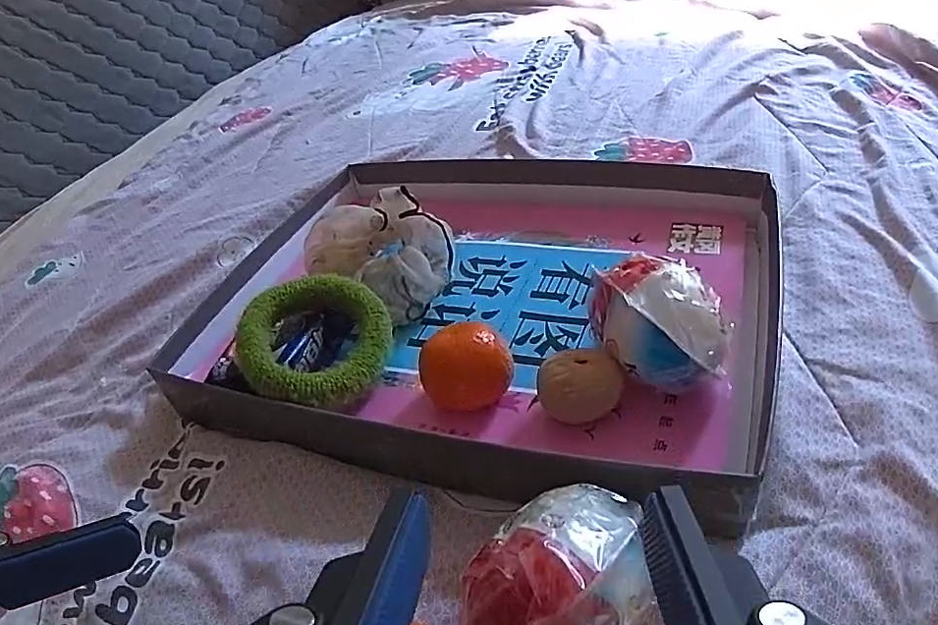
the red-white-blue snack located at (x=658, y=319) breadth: 1.9 inches
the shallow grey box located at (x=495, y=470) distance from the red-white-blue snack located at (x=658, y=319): 3.2 inches
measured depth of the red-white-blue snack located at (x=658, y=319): 8.8 inches
